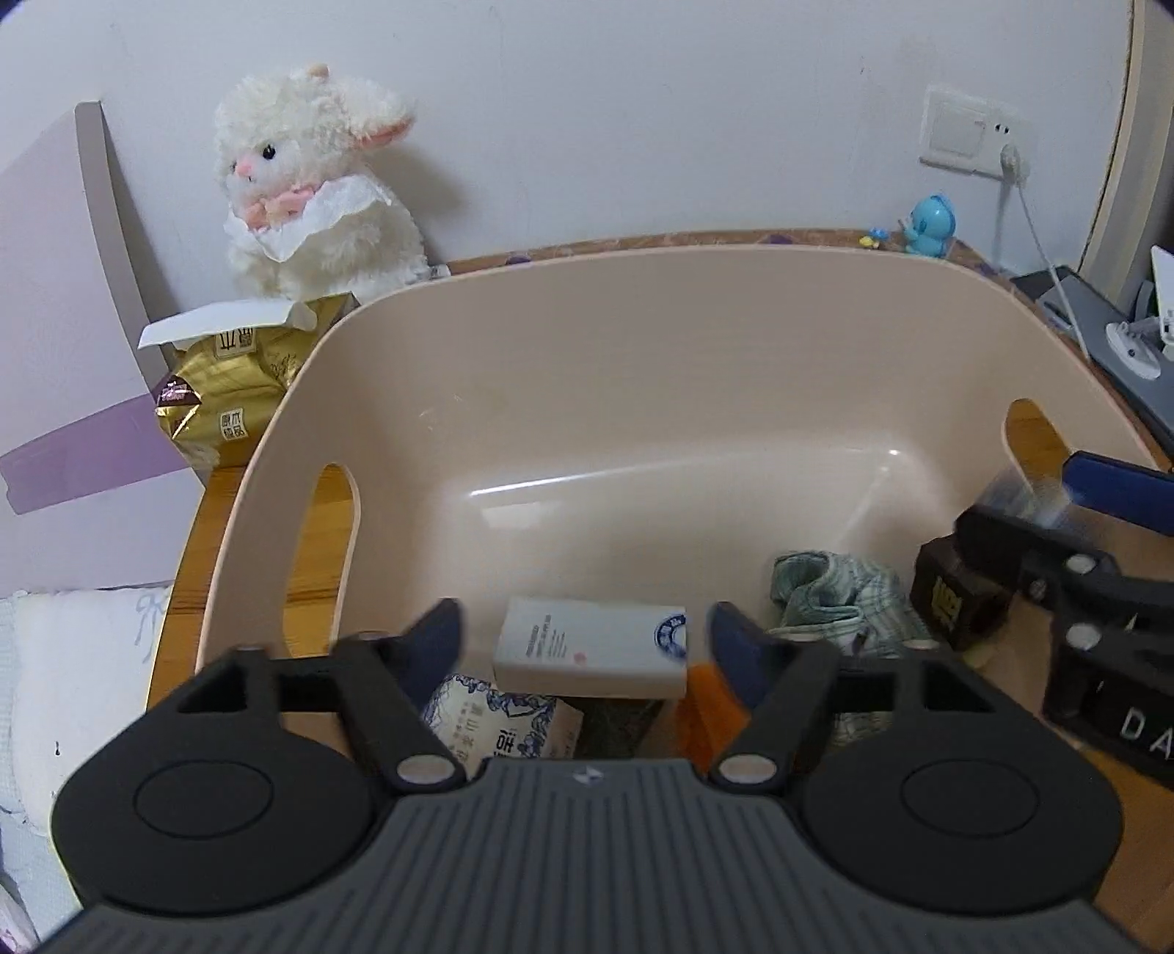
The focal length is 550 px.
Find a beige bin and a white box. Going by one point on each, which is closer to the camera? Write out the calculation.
Beige bin: pixel (625, 425), depth ≈ 26.5 cm
White box: pixel (556, 647), depth ≈ 14.0 cm
Comparison: 14.0 < 26.5
Closer to the camera: white box
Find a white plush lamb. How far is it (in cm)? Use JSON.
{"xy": [312, 227], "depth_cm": 29.4}
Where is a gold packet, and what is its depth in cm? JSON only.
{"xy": [218, 402], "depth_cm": 28.6}
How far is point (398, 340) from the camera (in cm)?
21.0
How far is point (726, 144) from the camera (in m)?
0.419
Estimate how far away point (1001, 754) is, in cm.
5.1
